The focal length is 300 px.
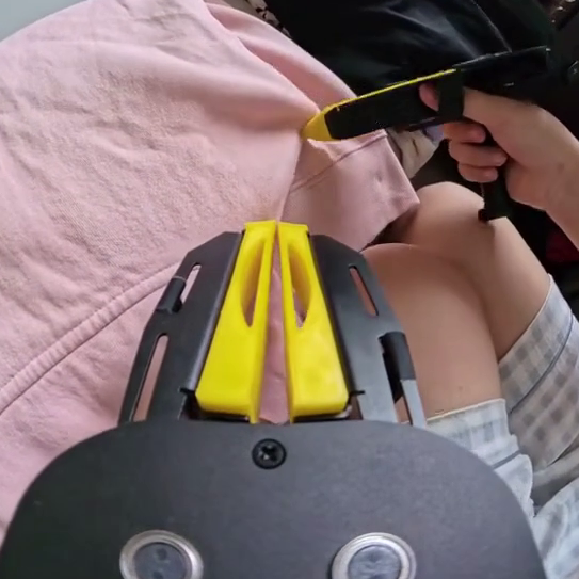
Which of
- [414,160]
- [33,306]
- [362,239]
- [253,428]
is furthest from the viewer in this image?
[414,160]

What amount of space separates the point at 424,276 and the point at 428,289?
12 millimetres

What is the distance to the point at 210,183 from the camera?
0.587 ft

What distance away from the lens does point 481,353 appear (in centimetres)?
19.3

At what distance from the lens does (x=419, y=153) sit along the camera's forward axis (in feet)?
1.05

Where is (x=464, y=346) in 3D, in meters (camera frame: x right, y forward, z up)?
(0.122, 0.193, -0.045)

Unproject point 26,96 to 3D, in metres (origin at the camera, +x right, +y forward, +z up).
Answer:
(-0.191, 0.130, 0.125)

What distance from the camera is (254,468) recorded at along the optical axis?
0.169ft

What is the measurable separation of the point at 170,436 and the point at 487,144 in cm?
22.3

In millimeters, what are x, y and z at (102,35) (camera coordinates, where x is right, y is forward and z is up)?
(-159, 157, 202)

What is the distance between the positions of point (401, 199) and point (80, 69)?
299 millimetres

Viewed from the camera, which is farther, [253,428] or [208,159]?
[208,159]

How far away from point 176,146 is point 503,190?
236mm

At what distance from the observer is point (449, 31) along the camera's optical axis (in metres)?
0.25

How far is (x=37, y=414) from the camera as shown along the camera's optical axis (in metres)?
0.12

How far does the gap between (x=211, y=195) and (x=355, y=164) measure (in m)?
0.13

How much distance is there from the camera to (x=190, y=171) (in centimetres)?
17.5

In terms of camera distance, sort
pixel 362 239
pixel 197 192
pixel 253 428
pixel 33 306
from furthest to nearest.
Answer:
pixel 362 239 → pixel 197 192 → pixel 33 306 → pixel 253 428

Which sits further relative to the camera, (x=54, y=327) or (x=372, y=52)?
(x=372, y=52)

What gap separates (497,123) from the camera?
133 millimetres

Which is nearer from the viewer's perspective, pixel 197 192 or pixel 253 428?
pixel 253 428

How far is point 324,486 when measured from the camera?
0.05 m

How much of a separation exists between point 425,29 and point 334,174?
238 mm
